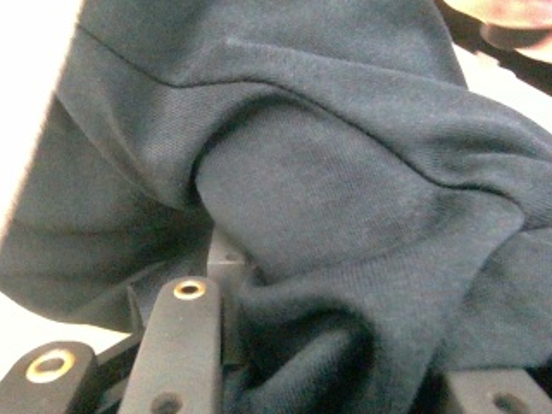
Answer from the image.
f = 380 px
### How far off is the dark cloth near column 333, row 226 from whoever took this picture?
roughly 7.4 centimeters

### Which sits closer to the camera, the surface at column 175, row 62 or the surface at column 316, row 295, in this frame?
the surface at column 316, row 295

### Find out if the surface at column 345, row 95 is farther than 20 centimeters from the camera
no

